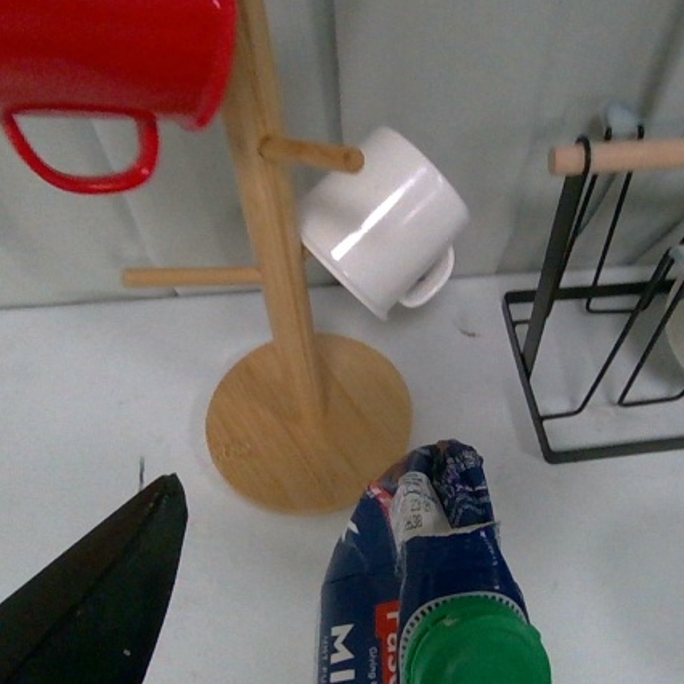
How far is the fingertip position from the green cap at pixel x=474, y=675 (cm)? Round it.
5
